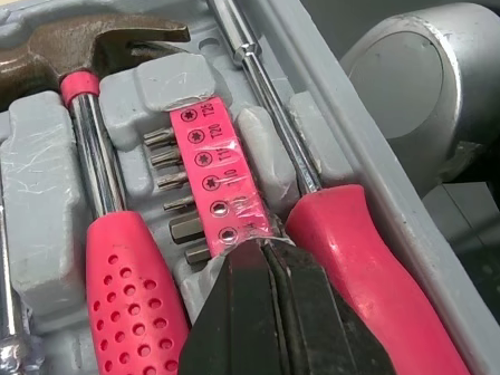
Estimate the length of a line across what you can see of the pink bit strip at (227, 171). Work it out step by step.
Real size ≈ 1.6 cm
Edges: (190, 185), (248, 164)
Size in pixels = √((248 − 190)² + (185 − 164)²) = 62 px
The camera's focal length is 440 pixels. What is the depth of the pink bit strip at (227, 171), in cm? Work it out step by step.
Depth = focal length × real size / size in pixels = 440 × 1.6 / 62 = 11.4 cm
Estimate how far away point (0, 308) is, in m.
0.104
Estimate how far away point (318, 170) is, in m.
0.118
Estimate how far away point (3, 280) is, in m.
0.106
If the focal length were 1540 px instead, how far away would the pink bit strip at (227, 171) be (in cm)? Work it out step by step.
Depth = focal length × real size / size in pixels = 1540 × 1.6 / 62 = 39.7 cm
